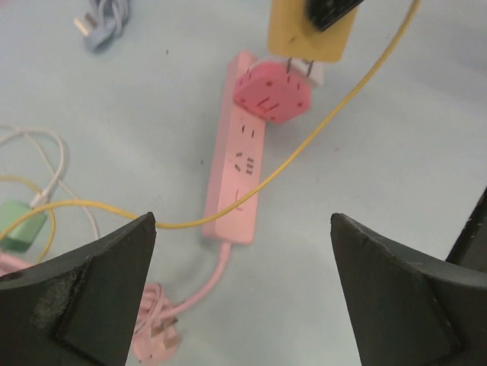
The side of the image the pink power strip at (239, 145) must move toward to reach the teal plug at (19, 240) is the left.
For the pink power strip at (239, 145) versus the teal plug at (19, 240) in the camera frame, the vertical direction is up.
